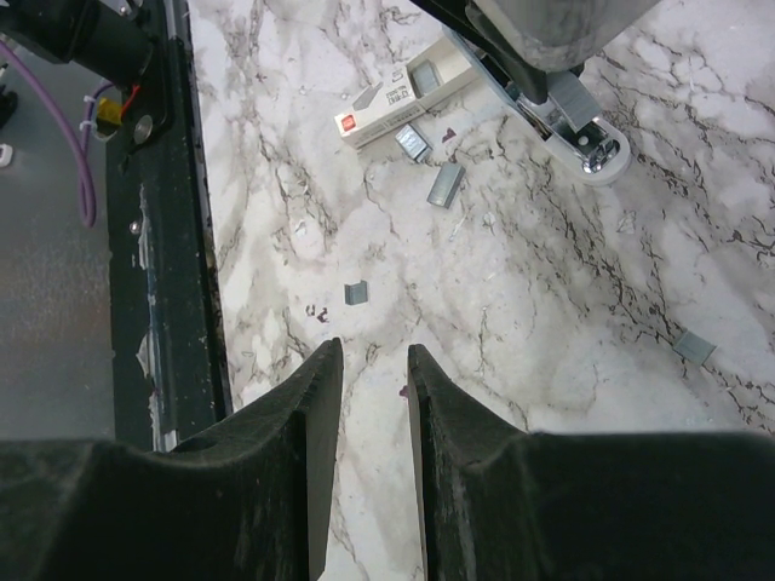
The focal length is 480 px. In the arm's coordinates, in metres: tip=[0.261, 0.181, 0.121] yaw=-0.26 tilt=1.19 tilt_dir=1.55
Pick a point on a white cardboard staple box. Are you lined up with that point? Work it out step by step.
White cardboard staple box: at (440, 72)
Going straight down, the gripper lands at: (491, 379)
Gap right in the picture ≈ -0.018 m
Gap up in the picture ≈ 0.187 m
Picture right, in the arm's axes = (cos(yaw), sin(yaw)) = (cos(-0.26), sin(-0.26)) = (0.966, -0.257)
Picture up, in the arm's axes = (-sin(yaw), cos(yaw)) = (0.257, 0.966)
Move = gap right × picture right + gap up × picture up = -0.018 × (0.966, -0.257) + 0.187 × (0.257, 0.966) = (0.031, 0.185) m
New position = tip + move = (0.261, 0.181) + (0.031, 0.185) = (0.292, 0.366) m
Distance to move = √(0.031² + 0.185²) = 0.188 m
Lined up (within 0.02 m)? 0.188 ≥ 0.02, so no
